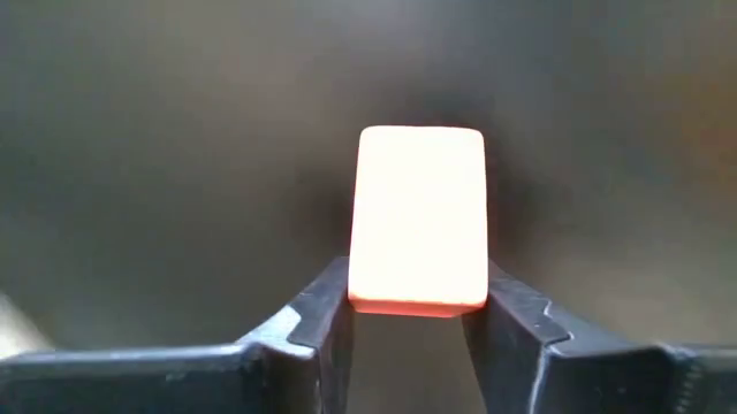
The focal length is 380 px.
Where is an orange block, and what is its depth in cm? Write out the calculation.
Location: (418, 269)
Endpoints: (354, 221), (485, 221)
Size in pixels = 485 - 354 = 131 px
True size ≈ 3.0 cm
Distance from the camera = focal length · true size / size in pixels = 380 · 3.0 / 131 = 8.7 cm
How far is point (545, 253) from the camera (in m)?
0.126
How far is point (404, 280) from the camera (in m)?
0.080
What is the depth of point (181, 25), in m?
0.120
